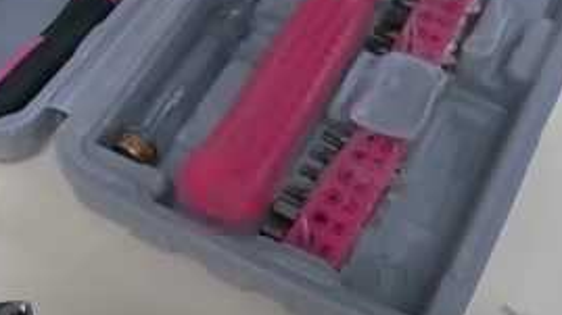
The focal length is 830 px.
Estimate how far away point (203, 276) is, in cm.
22.9
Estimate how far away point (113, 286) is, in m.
0.23
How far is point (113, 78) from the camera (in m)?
0.24
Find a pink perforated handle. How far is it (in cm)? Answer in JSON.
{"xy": [228, 176], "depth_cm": 22.4}
